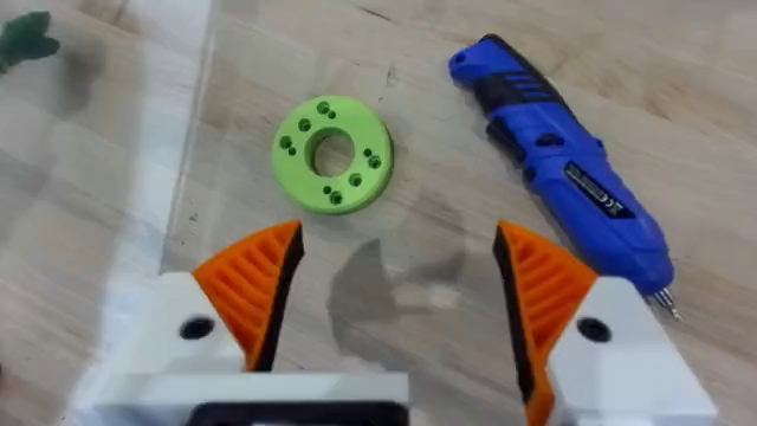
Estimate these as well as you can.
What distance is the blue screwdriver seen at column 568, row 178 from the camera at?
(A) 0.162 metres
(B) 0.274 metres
(B)
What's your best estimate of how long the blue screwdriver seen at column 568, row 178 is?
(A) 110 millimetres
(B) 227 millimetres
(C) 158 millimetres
(B)
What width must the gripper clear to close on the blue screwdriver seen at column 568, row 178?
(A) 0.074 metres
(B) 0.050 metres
(B)
